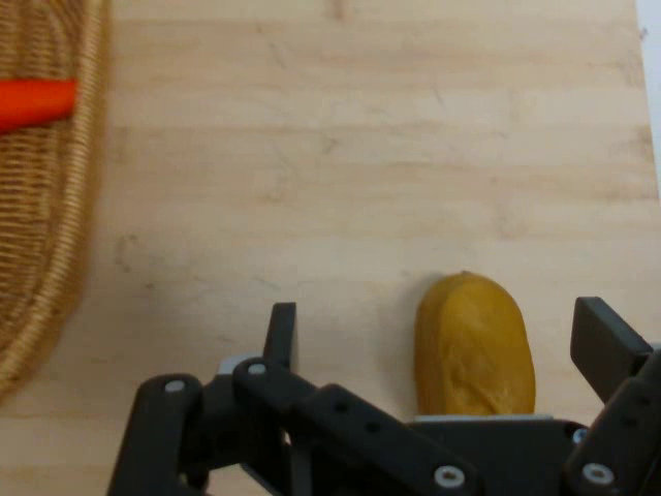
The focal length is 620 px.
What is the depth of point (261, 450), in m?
0.135
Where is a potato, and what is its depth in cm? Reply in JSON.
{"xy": [475, 347], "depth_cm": 28.3}
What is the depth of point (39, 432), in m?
0.332
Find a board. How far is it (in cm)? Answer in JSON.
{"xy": [362, 154], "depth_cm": 37.0}
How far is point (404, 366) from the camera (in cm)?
33.7
